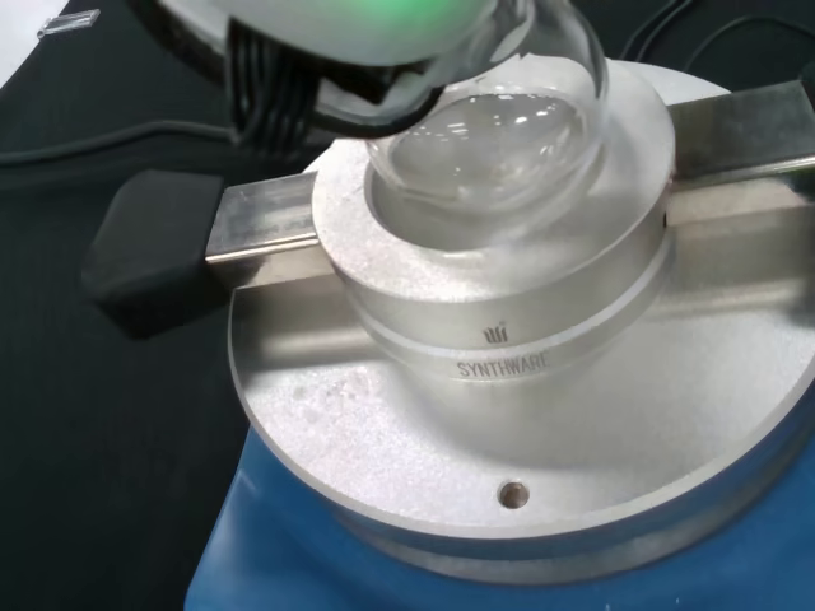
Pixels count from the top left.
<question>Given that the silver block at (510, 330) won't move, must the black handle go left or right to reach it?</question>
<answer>right</answer>
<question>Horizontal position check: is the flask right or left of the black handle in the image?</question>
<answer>right</answer>
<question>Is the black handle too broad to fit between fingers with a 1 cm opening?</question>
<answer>yes</answer>
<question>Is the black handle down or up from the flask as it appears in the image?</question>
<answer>down</answer>
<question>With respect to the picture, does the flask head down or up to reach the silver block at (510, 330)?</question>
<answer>down</answer>
